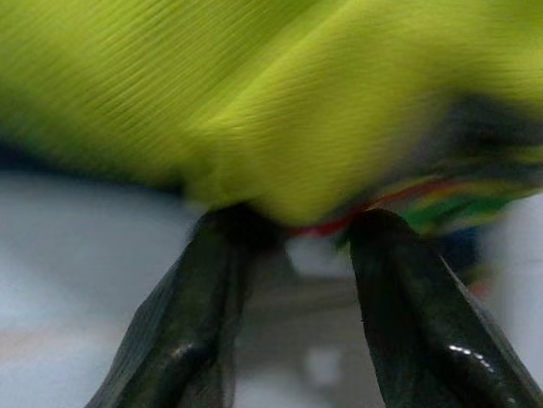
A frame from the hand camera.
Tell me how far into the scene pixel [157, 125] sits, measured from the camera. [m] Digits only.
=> 0.066
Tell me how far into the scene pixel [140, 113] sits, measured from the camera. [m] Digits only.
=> 0.065
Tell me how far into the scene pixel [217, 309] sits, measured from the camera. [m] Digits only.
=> 0.062
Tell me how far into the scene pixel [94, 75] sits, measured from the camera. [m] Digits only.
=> 0.062
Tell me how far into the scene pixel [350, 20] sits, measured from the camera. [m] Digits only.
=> 0.060
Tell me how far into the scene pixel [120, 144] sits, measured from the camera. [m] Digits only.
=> 0.067
